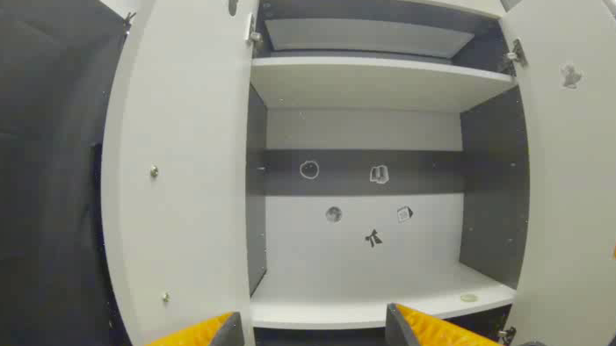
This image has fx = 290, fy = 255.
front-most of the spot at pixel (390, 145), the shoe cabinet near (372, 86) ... The shoe cabinet near (372, 86).
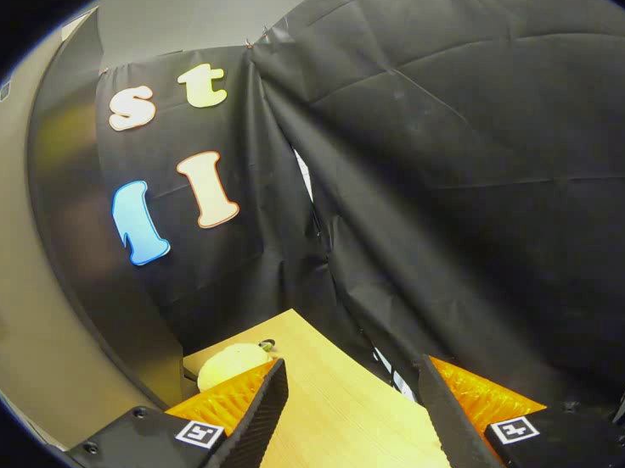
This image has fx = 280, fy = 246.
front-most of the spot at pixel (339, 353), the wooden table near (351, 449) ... The wooden table near (351, 449).
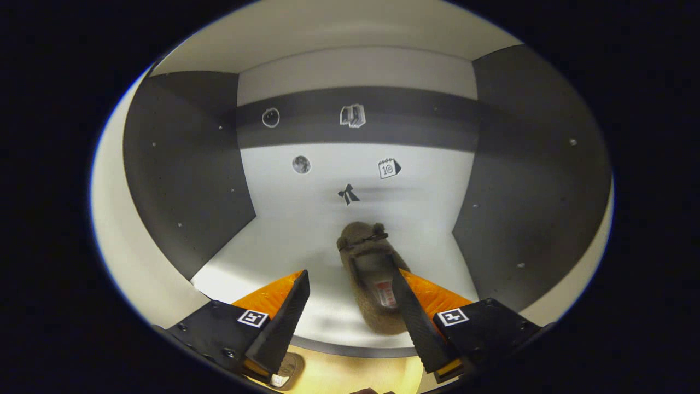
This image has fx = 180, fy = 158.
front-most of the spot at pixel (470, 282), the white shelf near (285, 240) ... The spot at pixel (470, 282).
